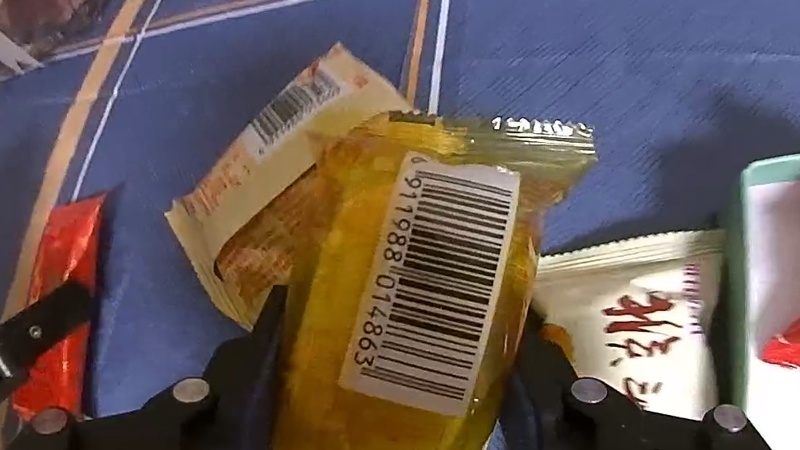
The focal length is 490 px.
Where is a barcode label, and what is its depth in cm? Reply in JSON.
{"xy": [421, 328], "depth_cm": 8.5}
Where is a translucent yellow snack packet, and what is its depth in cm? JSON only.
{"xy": [412, 281], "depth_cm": 8.8}
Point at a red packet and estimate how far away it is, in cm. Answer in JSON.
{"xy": [71, 238], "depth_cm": 19.2}
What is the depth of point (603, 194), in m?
0.149
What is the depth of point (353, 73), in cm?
17.0
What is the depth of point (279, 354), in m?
0.091
